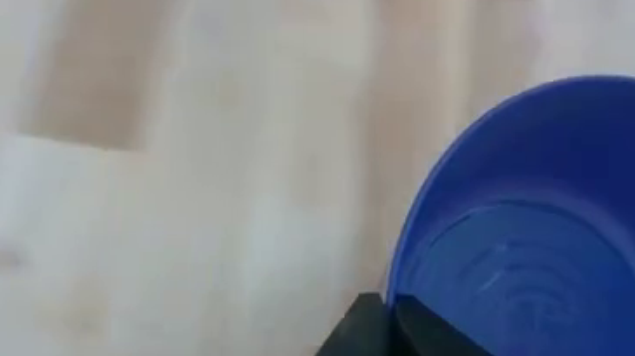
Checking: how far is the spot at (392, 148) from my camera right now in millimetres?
233
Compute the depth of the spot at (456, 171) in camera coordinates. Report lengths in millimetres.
127
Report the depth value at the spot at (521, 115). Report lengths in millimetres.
128
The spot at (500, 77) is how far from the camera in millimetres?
256
